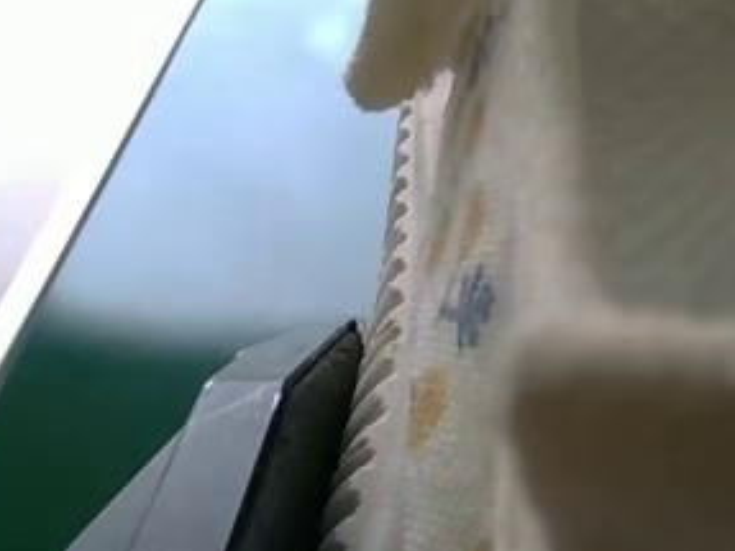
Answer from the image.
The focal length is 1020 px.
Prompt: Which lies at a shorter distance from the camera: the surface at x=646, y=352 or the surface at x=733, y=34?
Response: surface at x=646, y=352

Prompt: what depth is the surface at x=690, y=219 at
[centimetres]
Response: 9.5

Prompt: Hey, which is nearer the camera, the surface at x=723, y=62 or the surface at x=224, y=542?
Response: surface at x=224, y=542

